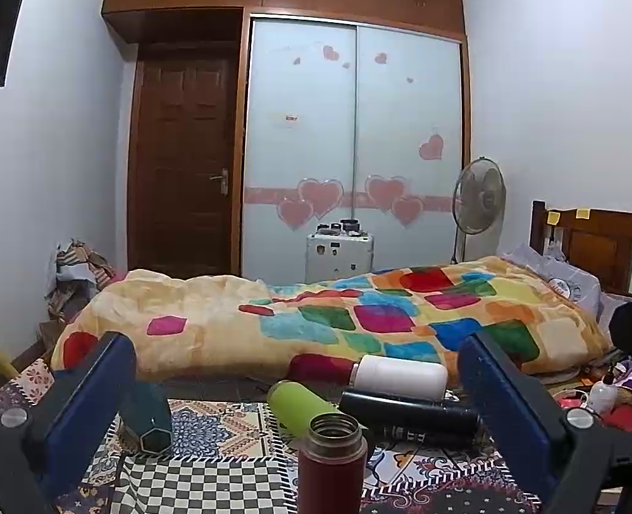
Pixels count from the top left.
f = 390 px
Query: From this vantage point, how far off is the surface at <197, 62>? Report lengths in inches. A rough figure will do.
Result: ~106 inches
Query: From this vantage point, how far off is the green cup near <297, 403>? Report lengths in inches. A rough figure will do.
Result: ~19 inches
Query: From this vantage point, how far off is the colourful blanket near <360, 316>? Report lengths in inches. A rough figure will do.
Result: ~42 inches
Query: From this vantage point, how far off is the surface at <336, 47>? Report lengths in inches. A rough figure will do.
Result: ~89 inches
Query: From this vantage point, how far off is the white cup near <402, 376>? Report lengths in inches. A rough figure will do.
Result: ~21 inches
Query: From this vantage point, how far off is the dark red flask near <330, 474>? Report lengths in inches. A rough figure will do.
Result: ~11 inches
